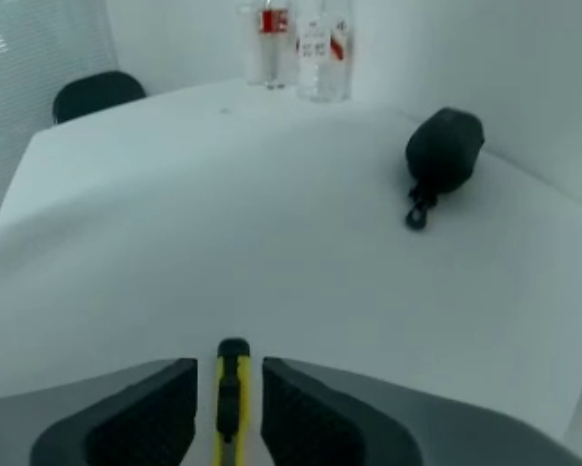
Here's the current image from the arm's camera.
(1) Range to the spot at pixel x=315, y=211?
Solution: The spot at pixel x=315, y=211 lies at roughly 9.2in from the camera.
(2) Need depth of the spot at pixel x=387, y=56 from the camera.
Solution: Along the camera's viewing axis, the spot at pixel x=387, y=56 is 16.0in out.
(3) Is the spot at pixel x=70, y=36 or is the spot at pixel x=99, y=297 the farther one from the camera?
Solution: Measured from the camera, the farther of the spot at pixel x=70, y=36 and the spot at pixel x=99, y=297 is the spot at pixel x=70, y=36.
(4) What's the distance to the spot at pixel x=421, y=303 from the camera position?
Solution: The spot at pixel x=421, y=303 sits 6.6in from the camera.
(5) Depth to the spot at pixel x=254, y=164, please.
Solution: The estimated depth of the spot at pixel x=254, y=164 from the camera is 11.6in.
(6) How far away from the viewer does the spot at pixel x=444, y=191 sit?
Solution: The distance between the lens and the spot at pixel x=444, y=191 is 9.9in.
